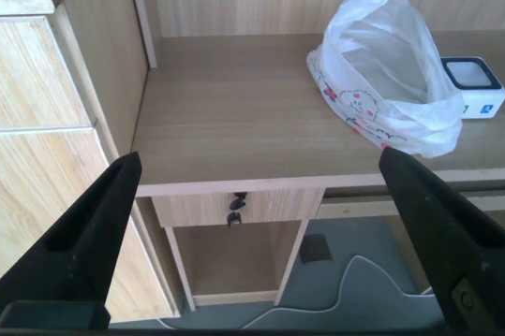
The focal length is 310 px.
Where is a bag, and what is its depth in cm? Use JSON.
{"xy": [377, 105], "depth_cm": 47.2}
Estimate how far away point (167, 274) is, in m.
0.764
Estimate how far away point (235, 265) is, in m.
0.991
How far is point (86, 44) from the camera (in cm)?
33.6
